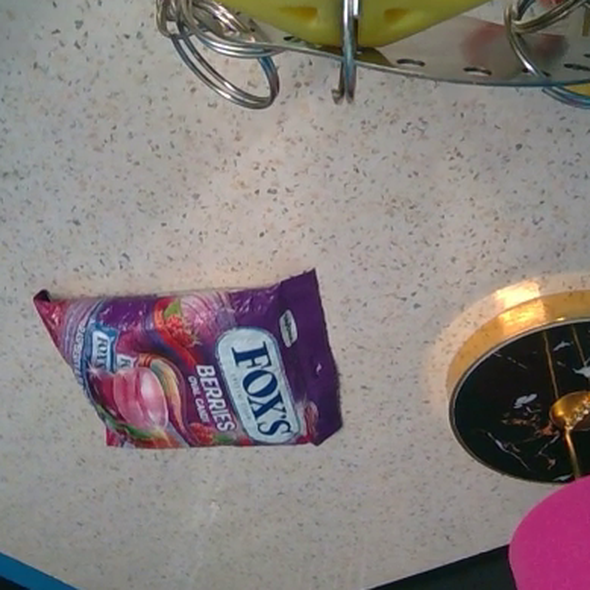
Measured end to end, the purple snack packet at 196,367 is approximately 153 mm.
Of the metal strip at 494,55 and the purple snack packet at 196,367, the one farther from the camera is the purple snack packet.
